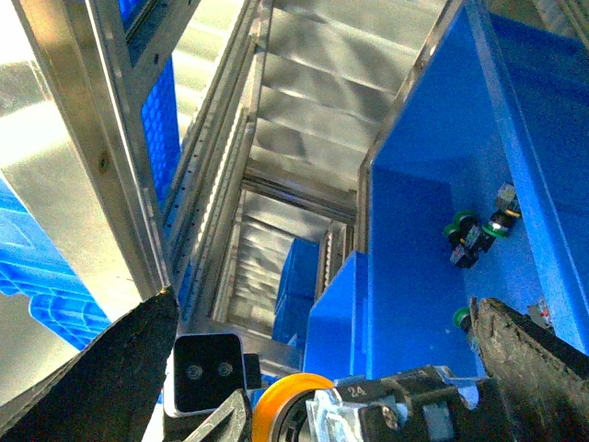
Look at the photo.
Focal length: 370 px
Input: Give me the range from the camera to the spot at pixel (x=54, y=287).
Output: 478 millimeters
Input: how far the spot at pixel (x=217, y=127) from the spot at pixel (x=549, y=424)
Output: 761 millimeters
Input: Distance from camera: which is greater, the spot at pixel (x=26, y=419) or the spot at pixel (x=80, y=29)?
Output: the spot at pixel (x=80, y=29)
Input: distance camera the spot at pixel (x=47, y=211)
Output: 285 millimeters
